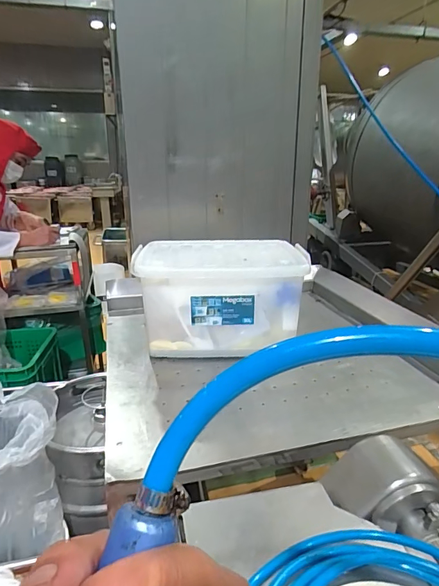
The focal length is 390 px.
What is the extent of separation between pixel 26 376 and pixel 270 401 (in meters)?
0.828

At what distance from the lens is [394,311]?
125.9cm

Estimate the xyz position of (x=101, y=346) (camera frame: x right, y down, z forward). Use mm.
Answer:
(-544, 245, 1800)

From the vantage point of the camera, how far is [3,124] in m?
1.462

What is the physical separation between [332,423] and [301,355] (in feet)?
2.286

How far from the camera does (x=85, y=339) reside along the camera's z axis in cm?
175.8

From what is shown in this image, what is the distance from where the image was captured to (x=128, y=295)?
1.325 metres

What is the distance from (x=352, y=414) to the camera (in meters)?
0.814

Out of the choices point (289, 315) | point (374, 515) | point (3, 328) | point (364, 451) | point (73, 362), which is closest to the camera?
point (374, 515)

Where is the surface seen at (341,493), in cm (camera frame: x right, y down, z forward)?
(19.0, 31.3, 60.9)

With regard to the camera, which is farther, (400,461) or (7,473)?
(7,473)

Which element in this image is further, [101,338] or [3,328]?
[101,338]

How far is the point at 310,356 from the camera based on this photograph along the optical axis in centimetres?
15.2

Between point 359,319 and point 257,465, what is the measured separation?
0.713 m

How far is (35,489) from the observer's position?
0.880 meters

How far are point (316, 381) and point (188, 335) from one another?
1.111ft

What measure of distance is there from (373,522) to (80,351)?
1476 mm

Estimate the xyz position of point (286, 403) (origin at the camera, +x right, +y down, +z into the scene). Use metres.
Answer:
(0.150, 0.245, 0.869)

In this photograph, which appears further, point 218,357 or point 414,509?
point 218,357

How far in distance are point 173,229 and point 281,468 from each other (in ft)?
3.962

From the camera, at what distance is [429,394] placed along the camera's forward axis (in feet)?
2.860

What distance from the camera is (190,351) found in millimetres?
1012

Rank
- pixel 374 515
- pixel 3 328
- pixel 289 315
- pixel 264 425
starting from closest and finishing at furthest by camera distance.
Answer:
pixel 374 515
pixel 264 425
pixel 289 315
pixel 3 328
